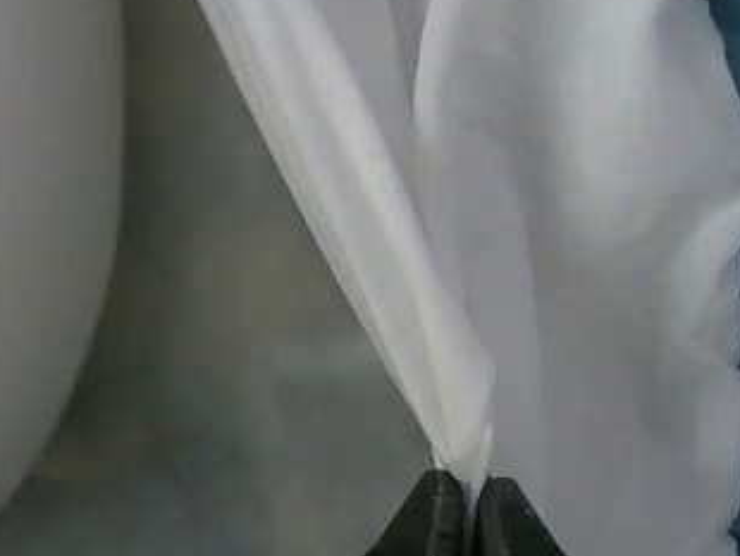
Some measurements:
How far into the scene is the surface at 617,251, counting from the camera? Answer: 0.184 meters
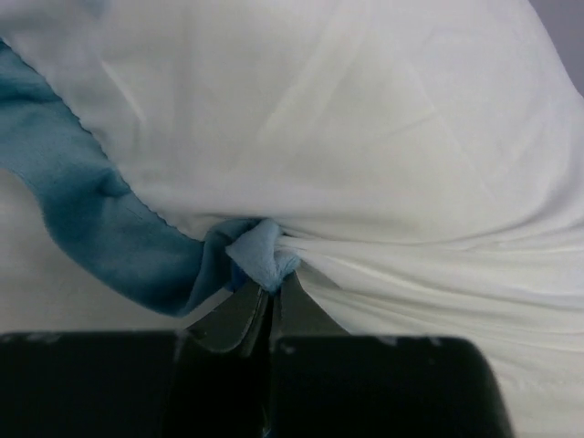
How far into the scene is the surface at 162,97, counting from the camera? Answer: 0.170 meters
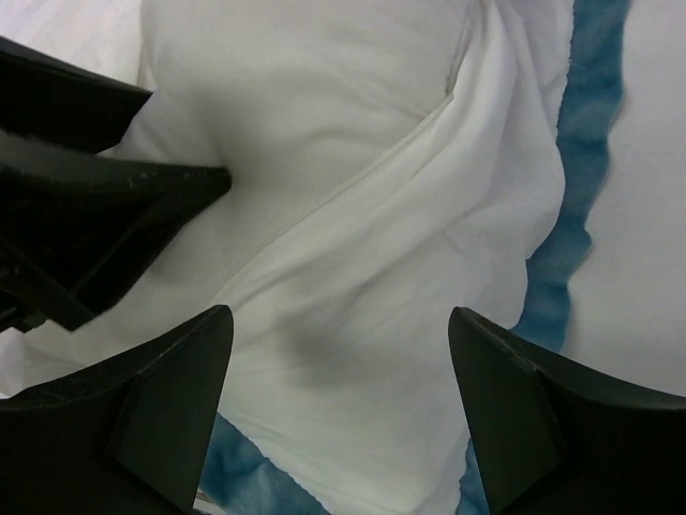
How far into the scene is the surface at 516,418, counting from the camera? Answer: 0.089 meters
